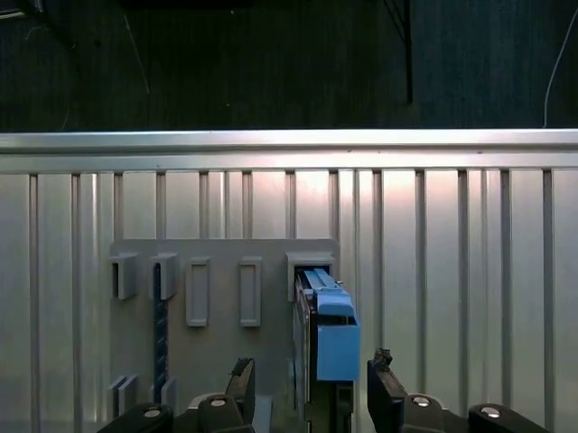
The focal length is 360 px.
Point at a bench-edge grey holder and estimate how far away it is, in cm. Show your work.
Position in the image: (123, 263)
Endpoints: (123, 253), (123, 299)
Span in pixels = 299 − 253 = 46 px
Physical span ≈ 3.8 cm
Distance = focal length × physical span / span in pixels = 360 × 3.8 / 46 = 29.7 cm
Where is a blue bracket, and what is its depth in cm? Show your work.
Position in the image: (338, 322)
Endpoints: (317, 326), (358, 321)
Span in pixels = √((358 − 317)² + (326 − 321)²) = 41 px
Physical span ≈ 2.1 cm
Distance = focal length × physical span / span in pixels = 360 × 2.1 / 41 = 18.4 cm
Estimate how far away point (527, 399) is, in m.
0.327
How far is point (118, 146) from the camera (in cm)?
32.3
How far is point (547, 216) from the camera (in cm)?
32.9
